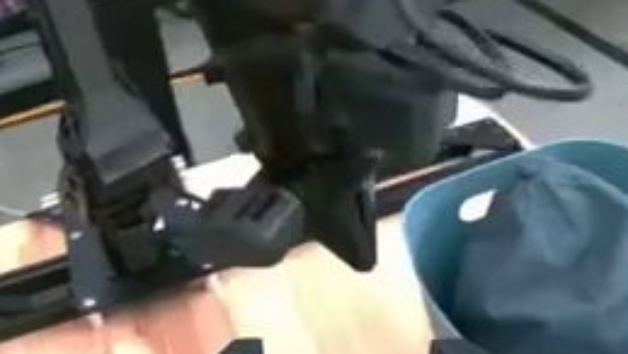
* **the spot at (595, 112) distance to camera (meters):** 2.48
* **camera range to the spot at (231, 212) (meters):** 0.35
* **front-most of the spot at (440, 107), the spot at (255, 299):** spot at (440, 107)
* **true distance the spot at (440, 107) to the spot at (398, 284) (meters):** 0.34
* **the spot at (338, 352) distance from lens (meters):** 0.61
